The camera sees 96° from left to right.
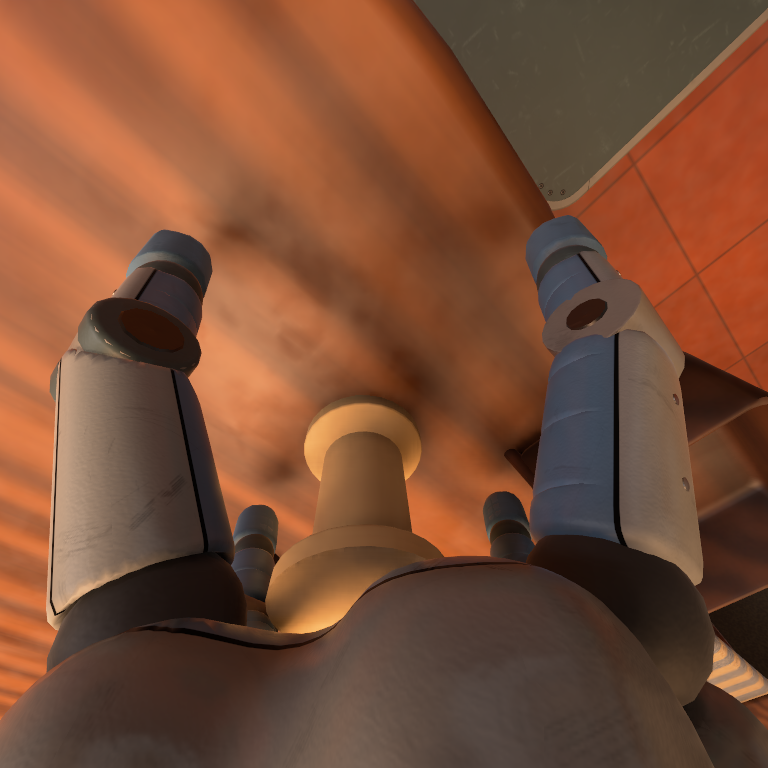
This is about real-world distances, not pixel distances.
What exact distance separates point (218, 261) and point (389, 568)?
13.9 centimetres

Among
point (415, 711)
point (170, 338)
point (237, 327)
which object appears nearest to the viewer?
point (415, 711)

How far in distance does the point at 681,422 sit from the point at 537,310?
0.116m

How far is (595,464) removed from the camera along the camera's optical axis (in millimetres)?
53

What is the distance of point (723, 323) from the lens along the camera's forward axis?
98.0 centimetres

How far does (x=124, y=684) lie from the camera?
32 millimetres

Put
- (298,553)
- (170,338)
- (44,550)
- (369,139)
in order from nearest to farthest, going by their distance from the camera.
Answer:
(170,338) < (298,553) < (369,139) < (44,550)

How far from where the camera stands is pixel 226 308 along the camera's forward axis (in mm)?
157

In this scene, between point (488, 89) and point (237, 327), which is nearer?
point (237, 327)

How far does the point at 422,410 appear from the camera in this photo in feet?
0.620

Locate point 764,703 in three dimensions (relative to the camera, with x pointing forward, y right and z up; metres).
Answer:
(0.937, 1.042, -0.875)

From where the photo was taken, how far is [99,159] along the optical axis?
0.128m

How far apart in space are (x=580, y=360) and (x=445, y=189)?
0.104 metres

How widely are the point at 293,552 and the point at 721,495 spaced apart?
0.273m

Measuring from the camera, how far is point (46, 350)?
0.534ft

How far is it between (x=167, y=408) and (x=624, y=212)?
3.517 ft

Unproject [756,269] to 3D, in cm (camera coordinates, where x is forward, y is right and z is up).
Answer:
(91.0, 99.1, 30.5)

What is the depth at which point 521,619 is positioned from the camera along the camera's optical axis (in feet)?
0.092

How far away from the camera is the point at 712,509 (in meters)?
0.225

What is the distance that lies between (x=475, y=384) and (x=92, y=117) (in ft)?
0.624

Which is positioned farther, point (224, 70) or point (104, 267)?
point (104, 267)

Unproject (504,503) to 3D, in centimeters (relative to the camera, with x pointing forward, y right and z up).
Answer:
(17.6, 6.2, -6.2)
